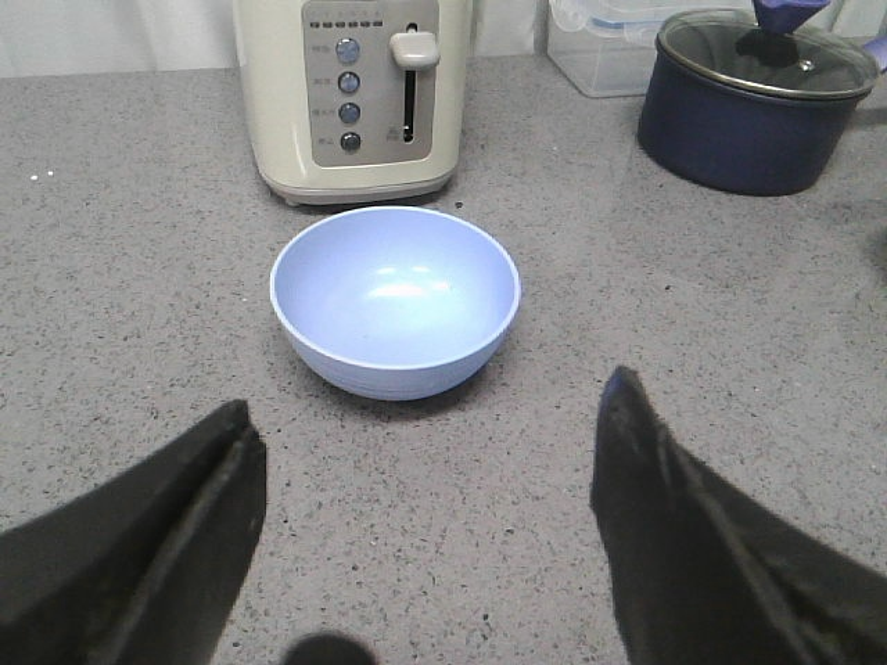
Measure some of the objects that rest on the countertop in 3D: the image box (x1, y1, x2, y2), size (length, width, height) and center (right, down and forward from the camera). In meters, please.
- light blue bowl: [270, 206, 521, 400]; [0.129, 0.128, 0.056]; [-0.028, -0.010, 0.382] m

